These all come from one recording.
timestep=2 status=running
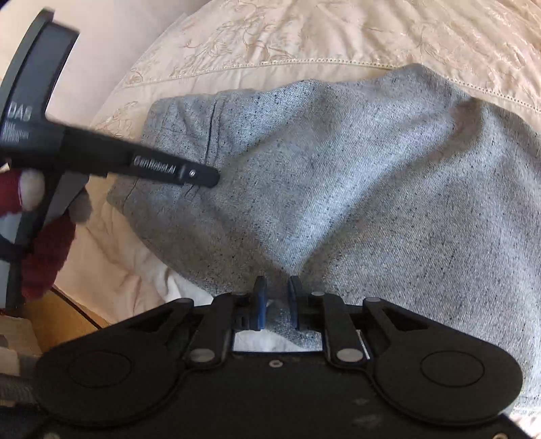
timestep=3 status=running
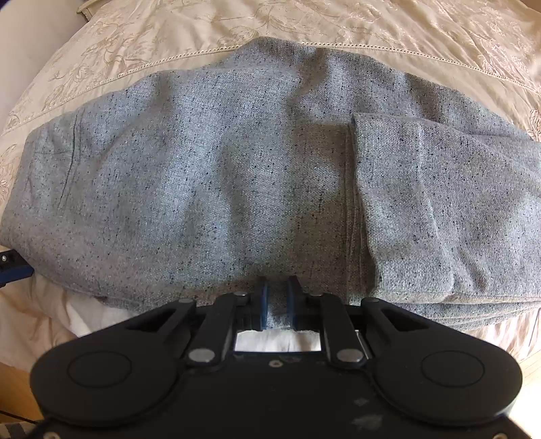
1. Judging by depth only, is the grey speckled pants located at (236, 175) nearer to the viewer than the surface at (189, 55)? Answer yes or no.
Yes
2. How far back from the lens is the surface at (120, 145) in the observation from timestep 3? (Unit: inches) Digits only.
6.3
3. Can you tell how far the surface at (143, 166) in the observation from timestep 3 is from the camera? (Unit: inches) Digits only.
6.1
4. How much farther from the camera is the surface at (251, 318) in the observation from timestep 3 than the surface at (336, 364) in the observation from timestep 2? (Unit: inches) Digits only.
1.6
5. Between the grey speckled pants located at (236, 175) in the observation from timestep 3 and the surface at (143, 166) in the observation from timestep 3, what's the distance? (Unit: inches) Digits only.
2.7
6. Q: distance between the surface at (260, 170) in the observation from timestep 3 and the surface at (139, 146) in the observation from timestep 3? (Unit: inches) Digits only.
3.7
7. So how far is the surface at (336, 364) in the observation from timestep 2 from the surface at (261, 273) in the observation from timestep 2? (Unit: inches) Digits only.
4.8
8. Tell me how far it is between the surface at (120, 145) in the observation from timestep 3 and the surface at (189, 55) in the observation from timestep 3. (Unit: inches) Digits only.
5.6
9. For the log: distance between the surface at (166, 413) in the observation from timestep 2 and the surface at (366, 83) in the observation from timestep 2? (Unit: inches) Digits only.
10.2
